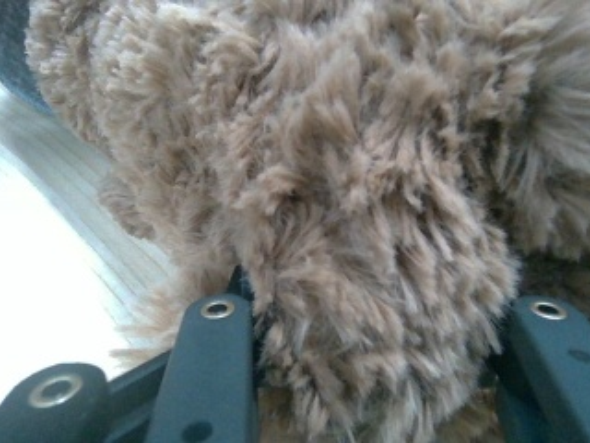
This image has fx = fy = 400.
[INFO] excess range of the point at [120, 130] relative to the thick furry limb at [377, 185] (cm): 2.6
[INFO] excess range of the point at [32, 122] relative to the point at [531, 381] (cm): 19.2
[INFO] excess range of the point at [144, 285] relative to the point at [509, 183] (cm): 9.1
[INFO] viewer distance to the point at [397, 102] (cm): 7.0
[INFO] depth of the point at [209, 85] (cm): 8.2
